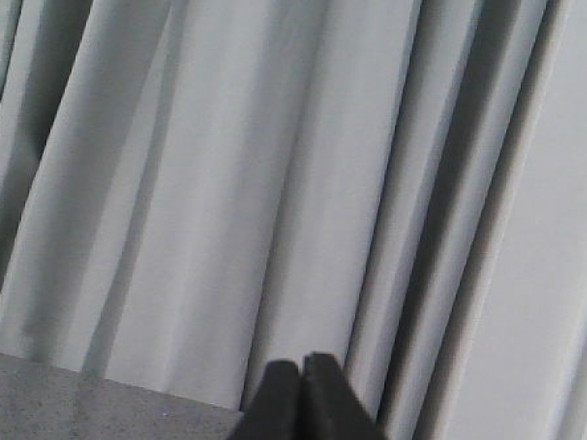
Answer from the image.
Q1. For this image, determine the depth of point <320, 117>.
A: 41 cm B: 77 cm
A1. B

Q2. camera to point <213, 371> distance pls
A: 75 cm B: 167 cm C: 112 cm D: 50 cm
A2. A

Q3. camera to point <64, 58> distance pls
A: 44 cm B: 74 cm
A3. B

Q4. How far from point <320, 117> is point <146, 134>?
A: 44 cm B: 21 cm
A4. B

